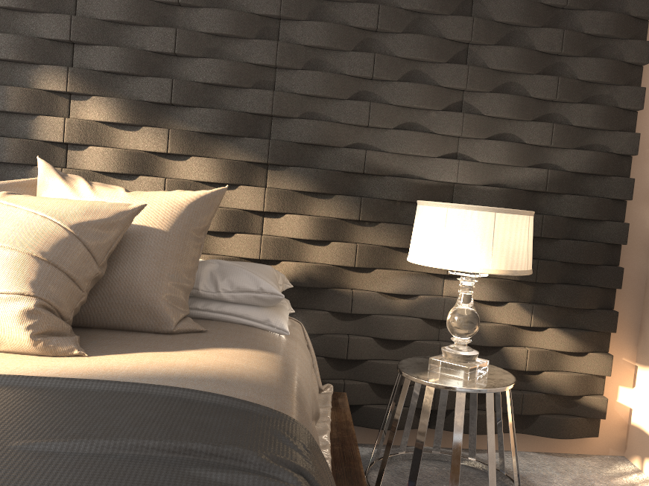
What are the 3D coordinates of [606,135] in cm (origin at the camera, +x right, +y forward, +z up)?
(124, 280, 48)

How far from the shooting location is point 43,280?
174 centimetres

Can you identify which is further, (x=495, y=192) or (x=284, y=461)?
(x=495, y=192)

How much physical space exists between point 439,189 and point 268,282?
0.90 m

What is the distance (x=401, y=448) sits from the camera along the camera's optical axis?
2.75 m

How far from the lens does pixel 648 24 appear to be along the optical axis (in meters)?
2.78

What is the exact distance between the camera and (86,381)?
1.43 metres

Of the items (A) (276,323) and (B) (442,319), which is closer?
(A) (276,323)

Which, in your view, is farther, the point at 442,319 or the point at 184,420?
the point at 442,319

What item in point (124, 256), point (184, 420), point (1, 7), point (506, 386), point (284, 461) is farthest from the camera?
point (1, 7)

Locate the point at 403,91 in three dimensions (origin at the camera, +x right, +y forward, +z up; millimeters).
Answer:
(332, 2731, 637)

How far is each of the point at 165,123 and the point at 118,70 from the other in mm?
265

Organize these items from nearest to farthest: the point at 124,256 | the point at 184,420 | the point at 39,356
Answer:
the point at 184,420
the point at 39,356
the point at 124,256

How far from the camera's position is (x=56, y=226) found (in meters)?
1.83

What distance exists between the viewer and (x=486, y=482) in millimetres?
2592

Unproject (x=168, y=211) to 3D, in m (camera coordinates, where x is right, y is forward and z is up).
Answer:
(-0.49, 2.15, 0.10)

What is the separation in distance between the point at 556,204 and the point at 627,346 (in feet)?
2.52

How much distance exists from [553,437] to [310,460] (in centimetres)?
193

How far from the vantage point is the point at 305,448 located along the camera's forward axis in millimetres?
1359

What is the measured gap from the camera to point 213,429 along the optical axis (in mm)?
1293

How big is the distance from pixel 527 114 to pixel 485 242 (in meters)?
0.86

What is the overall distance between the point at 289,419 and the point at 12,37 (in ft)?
6.64

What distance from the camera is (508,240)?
2.20 m
